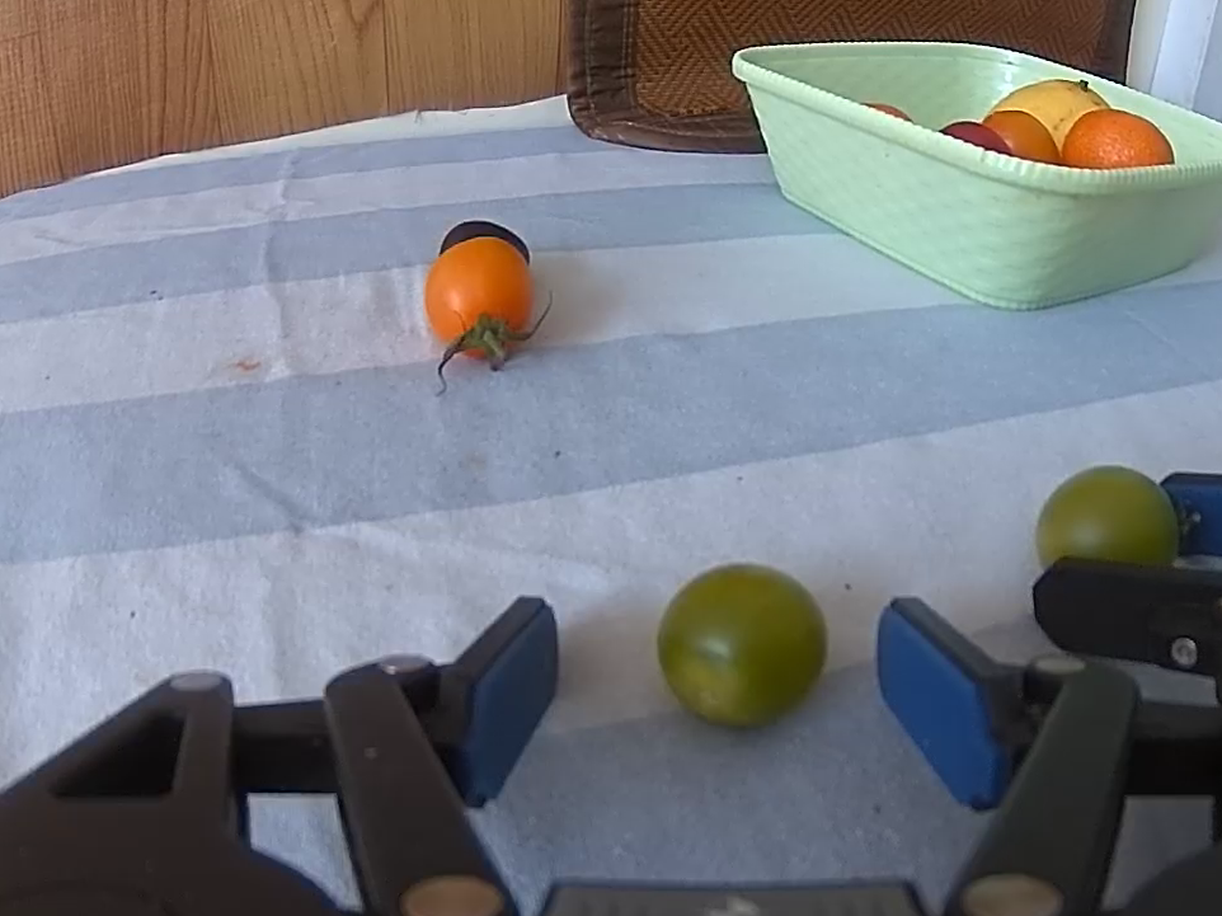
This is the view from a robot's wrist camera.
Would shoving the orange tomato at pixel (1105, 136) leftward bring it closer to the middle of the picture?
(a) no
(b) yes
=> b
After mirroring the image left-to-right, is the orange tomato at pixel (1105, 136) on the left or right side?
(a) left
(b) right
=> a
